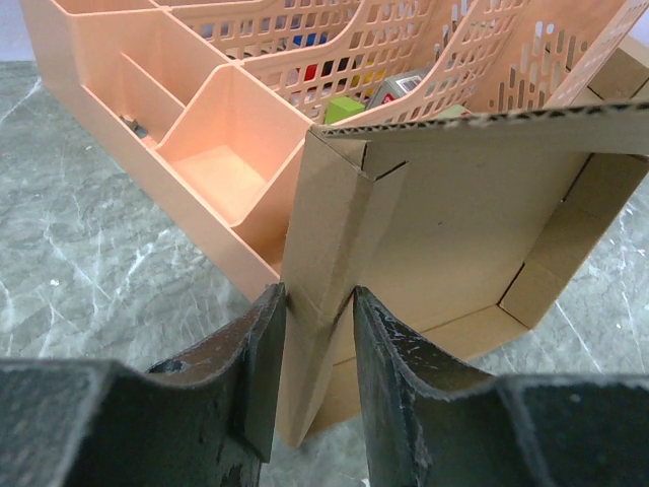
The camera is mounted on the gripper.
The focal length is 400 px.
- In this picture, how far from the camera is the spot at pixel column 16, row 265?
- about 22.2 cm
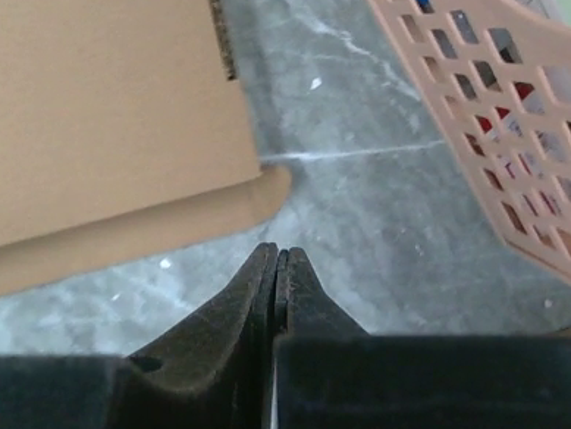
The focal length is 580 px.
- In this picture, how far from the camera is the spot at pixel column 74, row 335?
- about 27.0 cm
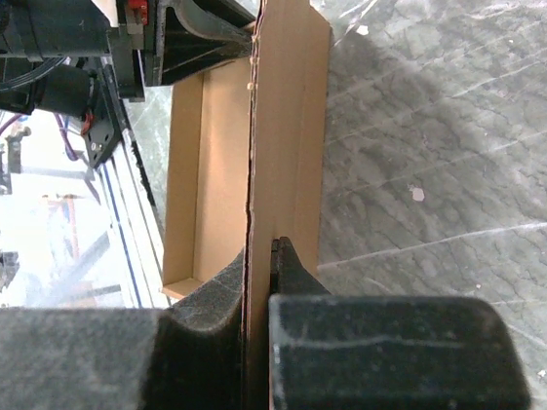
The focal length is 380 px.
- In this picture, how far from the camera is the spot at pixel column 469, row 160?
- about 19.1 cm
